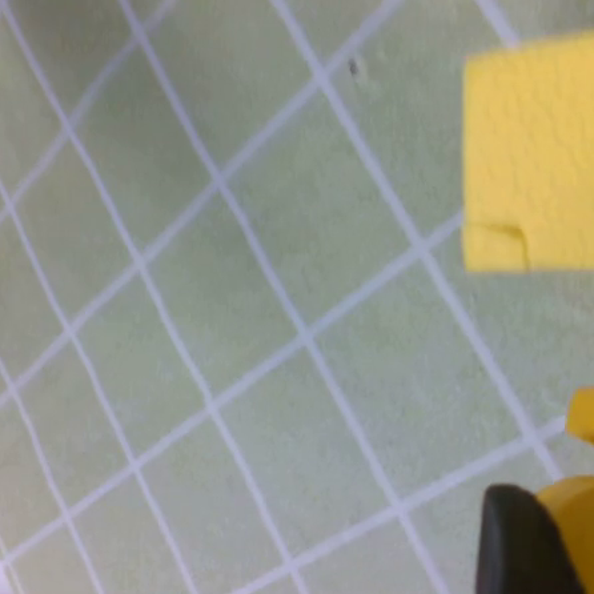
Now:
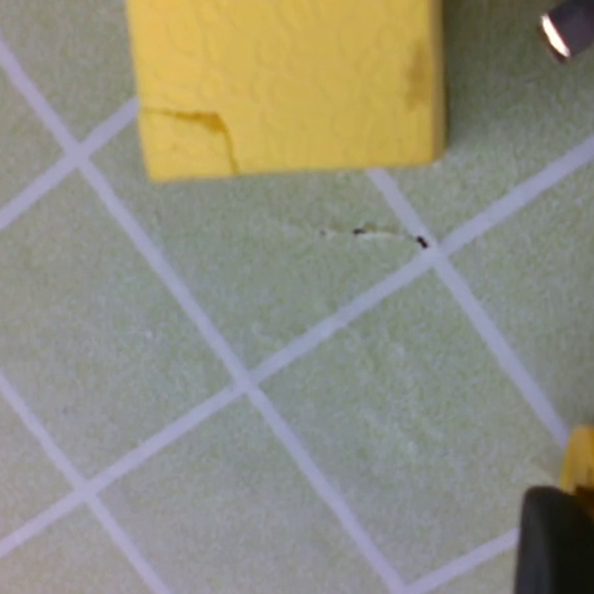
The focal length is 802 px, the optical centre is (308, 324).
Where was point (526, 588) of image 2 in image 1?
on the gripper
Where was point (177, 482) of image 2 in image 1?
[470, 512]
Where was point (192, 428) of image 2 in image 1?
[486, 469]
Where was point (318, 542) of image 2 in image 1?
hidden
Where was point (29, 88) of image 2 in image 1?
[393, 200]
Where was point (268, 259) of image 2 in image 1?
[561, 337]
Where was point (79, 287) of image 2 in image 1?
[410, 346]
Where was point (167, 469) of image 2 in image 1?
[462, 500]
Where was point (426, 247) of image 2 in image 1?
out of view
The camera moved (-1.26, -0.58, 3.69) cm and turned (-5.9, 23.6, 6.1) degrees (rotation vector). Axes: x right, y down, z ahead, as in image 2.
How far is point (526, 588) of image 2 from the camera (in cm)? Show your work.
Same point in image 1: it moves with the camera, so can't triangulate
Depth ≈ 10.3 cm
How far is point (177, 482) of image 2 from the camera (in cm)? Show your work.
Same point in image 1: (470, 512)
Lens distortion: small
With the camera's turn undone = (470, 512) rotated by (5.9, -23.6, -6.1) degrees = (150, 425)
Parallax in y = 425 - 482 = -57 px
Pixels from centre = 425 - 324 = 101 px
Depth = (focal length * move down - pixels from centre * move ahead) / parallax = (802 * (-0.58) - 101 * 3.69) / (-57) = (-465.16 - 372.69) / (-57) = -837.85 / (-57) = 14.7 cm
